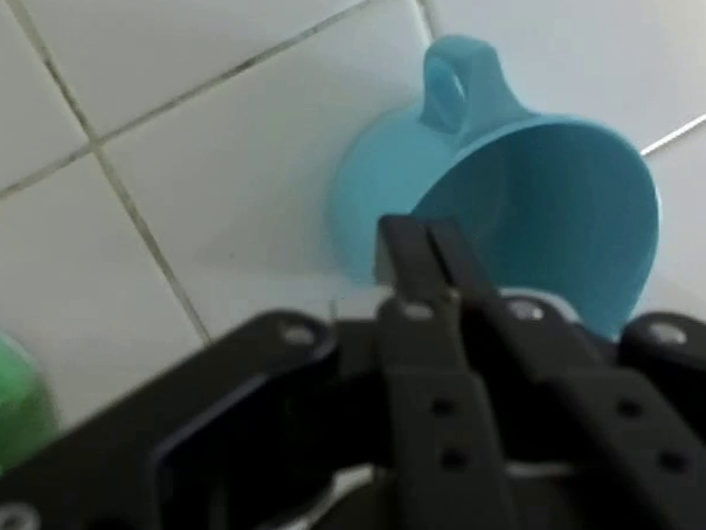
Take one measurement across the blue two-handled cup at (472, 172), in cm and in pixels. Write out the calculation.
True span ~ 9.4 cm
Edges: (352, 145), (658, 214)
Apparent span = sqrt((658 - 352)**2 + (214 - 145)**2) = 314 px
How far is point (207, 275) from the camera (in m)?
0.28
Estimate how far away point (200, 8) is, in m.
0.25
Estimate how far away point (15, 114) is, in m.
0.24
